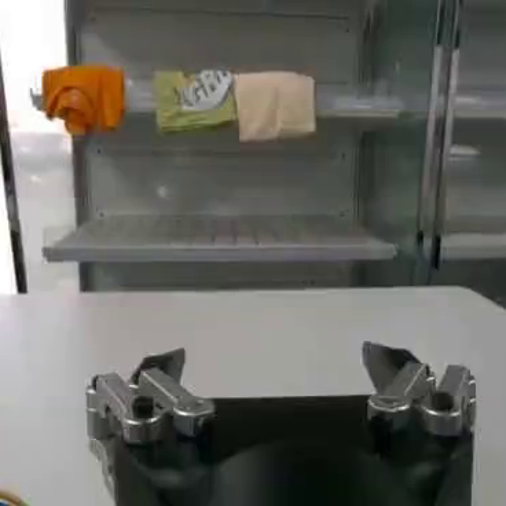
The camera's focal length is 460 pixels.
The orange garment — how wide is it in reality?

The estimated width of the orange garment is 8 inches.

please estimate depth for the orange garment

The camera is separated from the orange garment by 41 inches.

